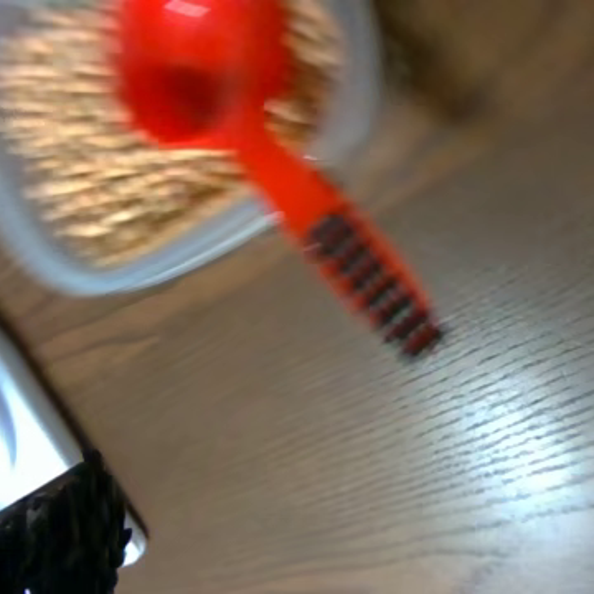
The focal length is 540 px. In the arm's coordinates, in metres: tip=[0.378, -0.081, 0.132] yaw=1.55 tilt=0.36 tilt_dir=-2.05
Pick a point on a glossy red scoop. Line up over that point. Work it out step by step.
Glossy red scoop: at (202, 60)
Going straight down, the gripper lands at: (475, 289)
Error right in the picture ≈ -0.089 m
Error up in the picture ≈ 0.086 m
Picture right, in the arm's axes = (cos(yaw), sin(yaw)) = (cos(1.55), sin(1.55)) = (0.021, 1.000)
Picture up, in the arm's axes = (-sin(yaw), cos(yaw)) = (-1.000, 0.021)
Move = error right × picture right + error up × picture up = -0.089 × (0.021, 1.000) + 0.086 × (-1.000, 0.021) = (-0.088, -0.087) m
Target = tip + move = (0.378, -0.081) + (-0.088, -0.087) = (0.290, -0.168) m
Distance to move = √((-0.088)² + (-0.087)²) = 0.124 m
Already lined up (within 0.02 m)? 0.124 ≥ 0.02, so no
